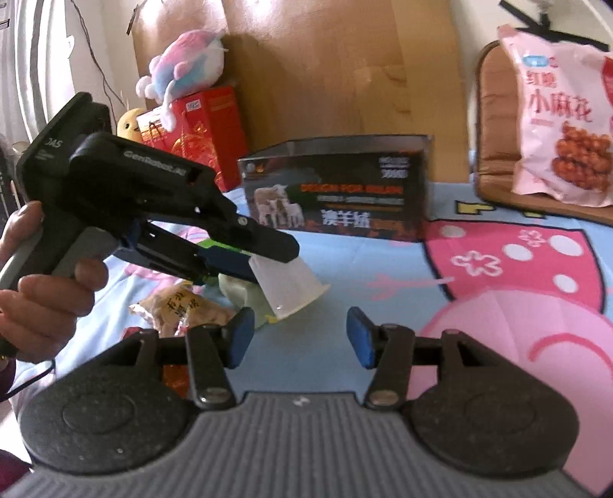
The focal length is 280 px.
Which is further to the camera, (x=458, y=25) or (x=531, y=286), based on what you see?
(x=458, y=25)

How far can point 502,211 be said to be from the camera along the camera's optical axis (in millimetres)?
265

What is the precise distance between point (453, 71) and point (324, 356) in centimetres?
41.8

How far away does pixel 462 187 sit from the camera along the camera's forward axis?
350 millimetres

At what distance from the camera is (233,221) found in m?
0.15

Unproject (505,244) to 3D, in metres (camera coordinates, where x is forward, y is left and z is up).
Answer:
(0.210, -0.189, 0.001)

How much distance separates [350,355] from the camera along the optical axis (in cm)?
15.6

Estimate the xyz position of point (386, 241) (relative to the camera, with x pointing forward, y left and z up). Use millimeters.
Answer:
(255, -82, 4)

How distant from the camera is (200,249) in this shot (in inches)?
7.73

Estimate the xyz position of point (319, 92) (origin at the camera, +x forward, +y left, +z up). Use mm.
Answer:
(438, -38, 260)

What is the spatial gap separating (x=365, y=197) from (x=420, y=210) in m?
0.05

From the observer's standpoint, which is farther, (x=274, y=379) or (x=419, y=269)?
(x=419, y=269)

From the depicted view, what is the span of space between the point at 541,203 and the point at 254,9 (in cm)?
55.3

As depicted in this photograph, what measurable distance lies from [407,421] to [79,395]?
0.07m

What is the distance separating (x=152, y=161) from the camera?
0.390 feet

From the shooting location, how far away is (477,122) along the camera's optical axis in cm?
34.4

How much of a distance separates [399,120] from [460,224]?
0.771ft

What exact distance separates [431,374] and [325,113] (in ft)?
1.46

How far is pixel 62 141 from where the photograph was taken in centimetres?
12.5

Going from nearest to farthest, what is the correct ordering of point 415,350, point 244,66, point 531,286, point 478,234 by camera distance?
point 415,350, point 531,286, point 478,234, point 244,66

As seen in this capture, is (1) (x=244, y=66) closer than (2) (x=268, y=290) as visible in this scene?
No

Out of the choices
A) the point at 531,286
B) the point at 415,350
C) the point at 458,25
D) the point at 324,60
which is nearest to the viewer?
the point at 415,350

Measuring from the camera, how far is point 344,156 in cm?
24.0
